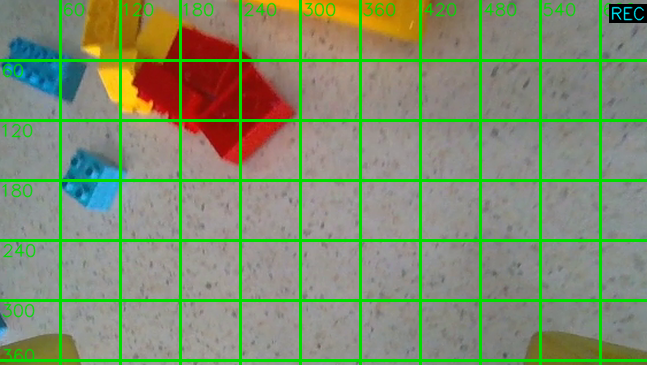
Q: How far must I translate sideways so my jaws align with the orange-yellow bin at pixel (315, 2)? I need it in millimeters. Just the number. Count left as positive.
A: -9
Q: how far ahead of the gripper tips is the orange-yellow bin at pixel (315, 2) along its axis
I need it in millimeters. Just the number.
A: 183
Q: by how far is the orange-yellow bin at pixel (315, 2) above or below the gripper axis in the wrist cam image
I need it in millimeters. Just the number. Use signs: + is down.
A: -56
